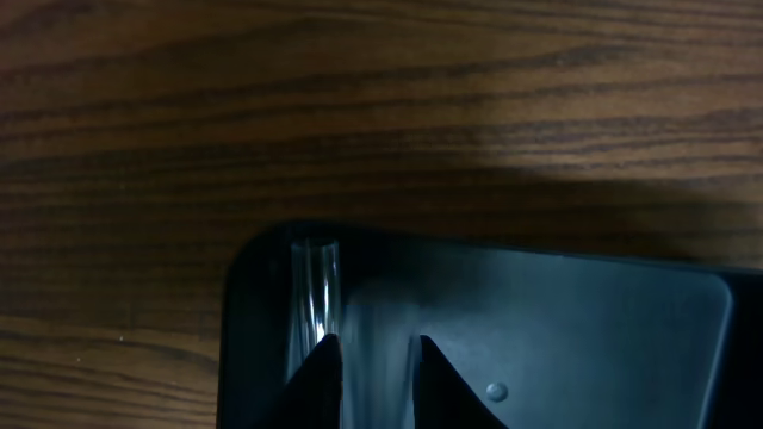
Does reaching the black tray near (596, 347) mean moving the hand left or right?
right

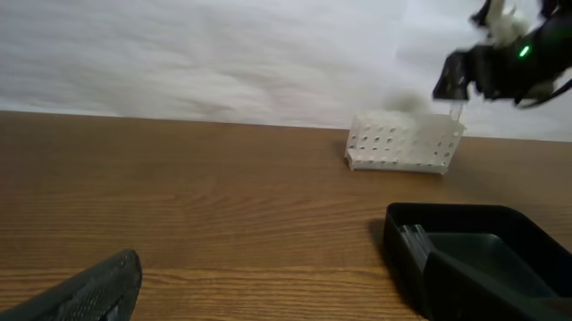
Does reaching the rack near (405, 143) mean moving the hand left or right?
right

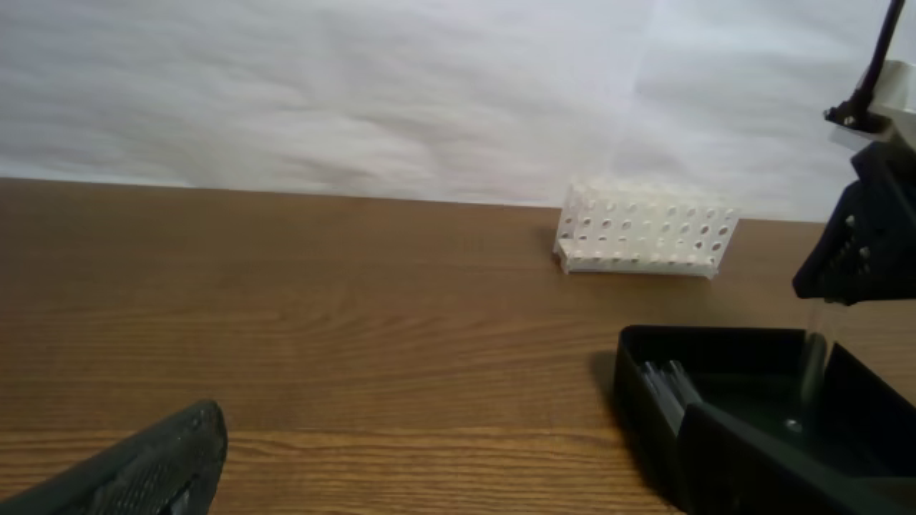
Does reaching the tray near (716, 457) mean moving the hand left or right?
right

